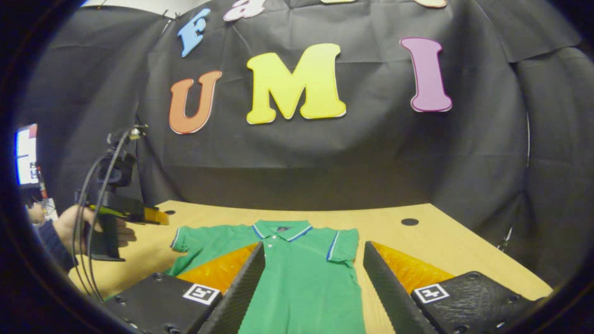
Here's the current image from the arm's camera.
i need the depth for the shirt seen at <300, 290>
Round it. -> 0.30 meters
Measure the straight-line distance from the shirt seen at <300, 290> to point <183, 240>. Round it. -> 0.35 meters
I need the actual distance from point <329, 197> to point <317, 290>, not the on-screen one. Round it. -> 0.41 meters
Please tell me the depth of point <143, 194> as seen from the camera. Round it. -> 0.83 meters
